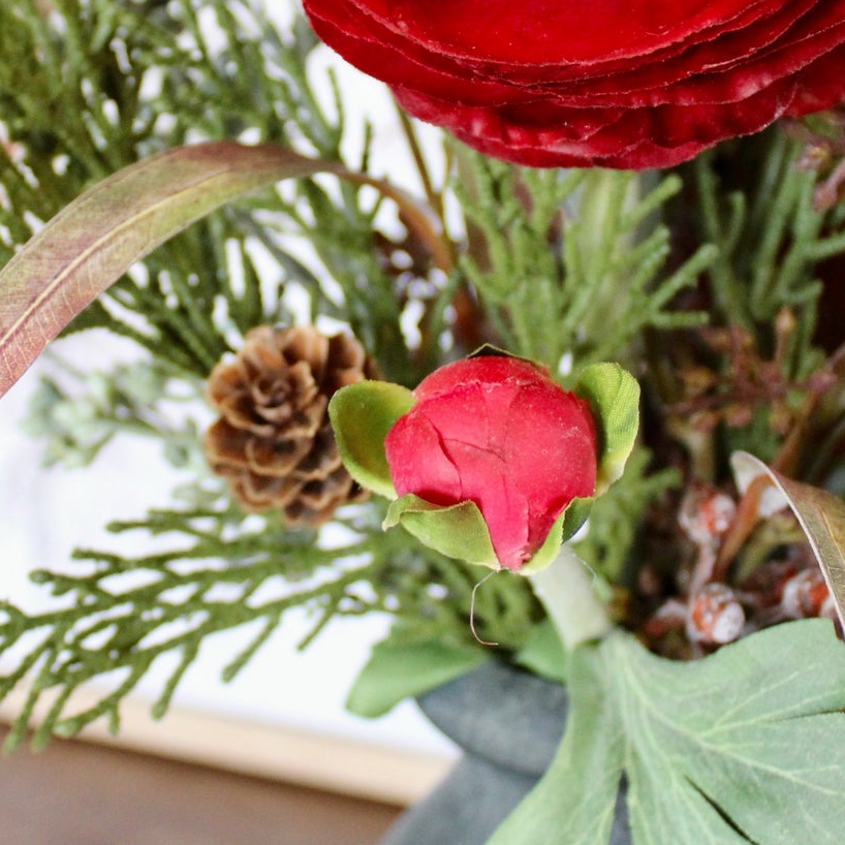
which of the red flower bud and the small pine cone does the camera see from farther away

the small pine cone

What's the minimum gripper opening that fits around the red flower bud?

0.9 in

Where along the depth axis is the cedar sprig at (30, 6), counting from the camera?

14.3 in

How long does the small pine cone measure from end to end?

1.0 in

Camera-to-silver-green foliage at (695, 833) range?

12.6 in

